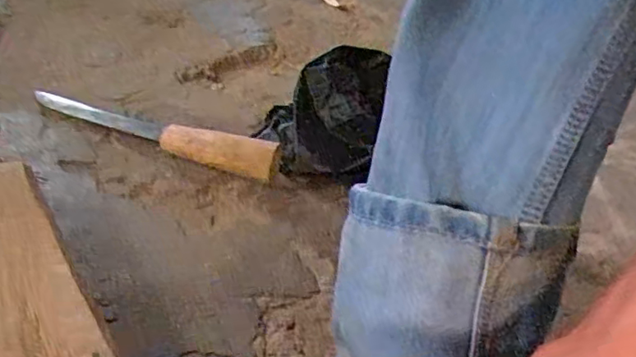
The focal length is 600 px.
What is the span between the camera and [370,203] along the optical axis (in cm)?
31.4

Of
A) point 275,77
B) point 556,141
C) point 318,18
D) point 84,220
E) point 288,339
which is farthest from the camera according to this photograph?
point 318,18

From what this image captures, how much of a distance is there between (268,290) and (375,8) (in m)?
0.79

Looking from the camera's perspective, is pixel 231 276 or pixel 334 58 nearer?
pixel 231 276

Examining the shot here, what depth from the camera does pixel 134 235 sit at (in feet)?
1.78

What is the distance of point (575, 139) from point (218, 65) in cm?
64.7

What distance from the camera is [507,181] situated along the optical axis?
30.2cm

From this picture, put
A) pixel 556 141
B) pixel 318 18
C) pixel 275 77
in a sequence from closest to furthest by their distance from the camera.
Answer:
pixel 556 141 < pixel 275 77 < pixel 318 18

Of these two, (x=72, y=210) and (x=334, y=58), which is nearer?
(x=72, y=210)

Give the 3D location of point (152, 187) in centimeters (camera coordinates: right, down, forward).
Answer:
(-16.9, 0.9, 60.9)

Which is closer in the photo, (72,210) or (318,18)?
(72,210)

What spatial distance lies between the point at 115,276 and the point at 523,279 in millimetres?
331

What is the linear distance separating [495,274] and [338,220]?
308 millimetres

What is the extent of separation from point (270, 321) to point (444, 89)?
0.842 feet

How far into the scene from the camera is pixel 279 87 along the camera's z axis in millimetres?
837

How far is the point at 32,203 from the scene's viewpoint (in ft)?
1.55

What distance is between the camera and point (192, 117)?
2.400 feet

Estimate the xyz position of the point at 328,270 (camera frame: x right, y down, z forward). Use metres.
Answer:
(0.009, 0.084, 0.542)

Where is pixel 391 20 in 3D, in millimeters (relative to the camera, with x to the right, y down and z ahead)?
(144, -309, 1168)

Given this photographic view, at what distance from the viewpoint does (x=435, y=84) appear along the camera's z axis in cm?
31.2

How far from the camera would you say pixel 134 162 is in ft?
2.07

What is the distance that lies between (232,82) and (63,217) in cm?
35.6

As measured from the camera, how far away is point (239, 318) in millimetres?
478
